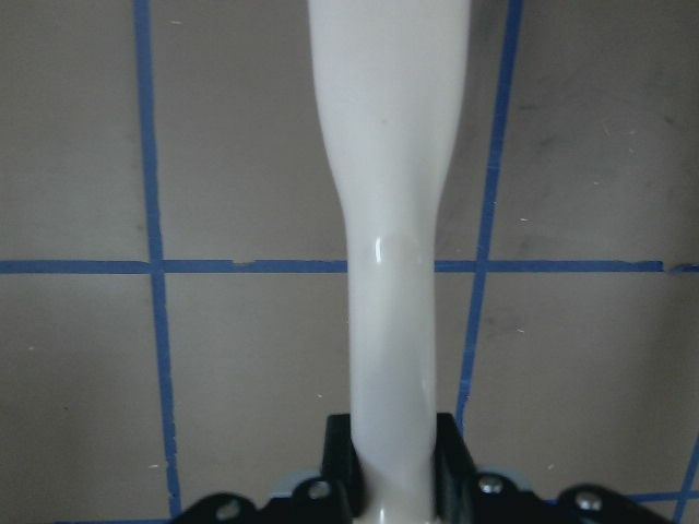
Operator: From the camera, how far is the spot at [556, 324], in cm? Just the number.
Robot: 41.8
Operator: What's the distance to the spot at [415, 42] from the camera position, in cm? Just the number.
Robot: 12.0
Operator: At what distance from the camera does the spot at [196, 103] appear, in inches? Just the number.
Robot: 13.2
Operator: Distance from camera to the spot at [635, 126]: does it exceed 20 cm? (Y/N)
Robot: Y
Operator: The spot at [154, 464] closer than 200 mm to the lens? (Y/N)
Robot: N
